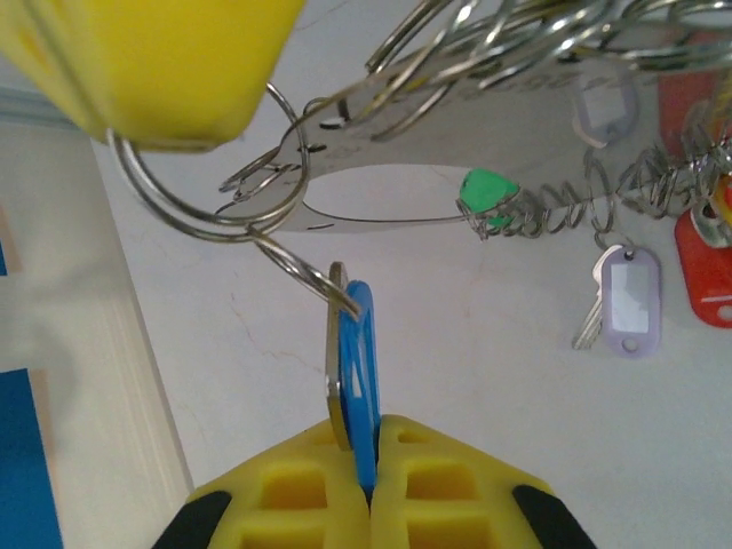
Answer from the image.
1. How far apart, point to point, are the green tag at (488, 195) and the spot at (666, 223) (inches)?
roughly 3.1 in
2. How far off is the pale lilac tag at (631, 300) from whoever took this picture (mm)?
roughly 193 mm
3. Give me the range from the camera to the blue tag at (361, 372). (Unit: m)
roughly 0.064 m
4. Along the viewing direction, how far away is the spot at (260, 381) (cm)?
roughly 40.7 cm
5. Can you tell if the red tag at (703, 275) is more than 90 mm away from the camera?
yep
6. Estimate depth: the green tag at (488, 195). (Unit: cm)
roughly 23.1 cm
